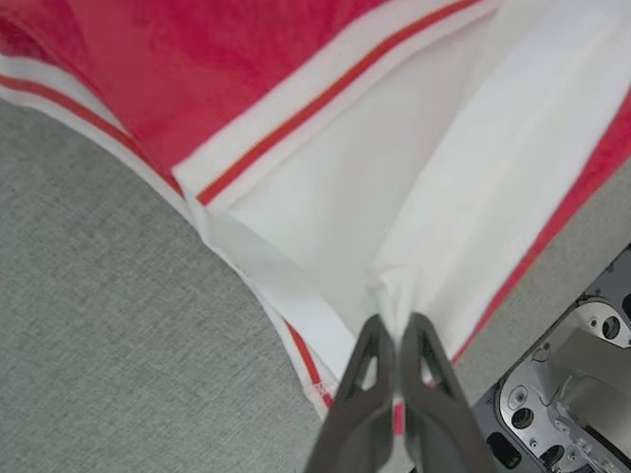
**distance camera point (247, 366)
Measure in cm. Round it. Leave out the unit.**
18

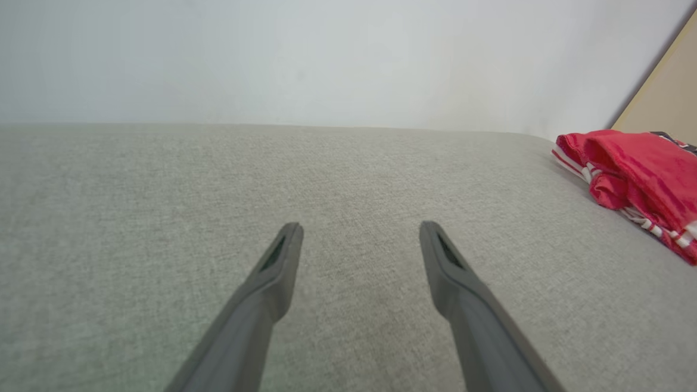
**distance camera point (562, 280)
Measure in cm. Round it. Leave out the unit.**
17

